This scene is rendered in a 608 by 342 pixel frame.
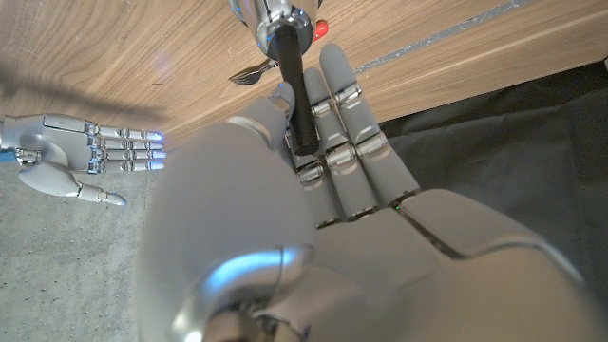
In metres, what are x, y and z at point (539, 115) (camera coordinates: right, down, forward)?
(0.494, -0.116, 0.436)

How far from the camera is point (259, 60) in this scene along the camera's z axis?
339mm

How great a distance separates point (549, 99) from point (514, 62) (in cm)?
13.4

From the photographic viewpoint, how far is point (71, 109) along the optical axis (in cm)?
43.4

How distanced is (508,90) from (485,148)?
0.435ft

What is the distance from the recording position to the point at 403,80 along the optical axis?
16.47 inches

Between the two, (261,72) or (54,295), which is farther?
(54,295)

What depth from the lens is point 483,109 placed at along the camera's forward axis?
498mm

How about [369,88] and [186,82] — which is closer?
[186,82]

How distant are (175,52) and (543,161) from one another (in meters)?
0.696

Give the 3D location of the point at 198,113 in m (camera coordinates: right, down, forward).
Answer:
(-0.232, -0.133, 0.484)

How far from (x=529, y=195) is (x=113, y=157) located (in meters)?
0.823

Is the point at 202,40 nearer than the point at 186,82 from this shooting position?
Yes

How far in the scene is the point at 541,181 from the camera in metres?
0.422

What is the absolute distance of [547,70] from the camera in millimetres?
425

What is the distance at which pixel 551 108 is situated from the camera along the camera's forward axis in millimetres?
428

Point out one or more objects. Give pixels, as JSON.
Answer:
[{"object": "black handle", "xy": [293, 95]}]

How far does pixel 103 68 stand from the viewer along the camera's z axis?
1.096ft
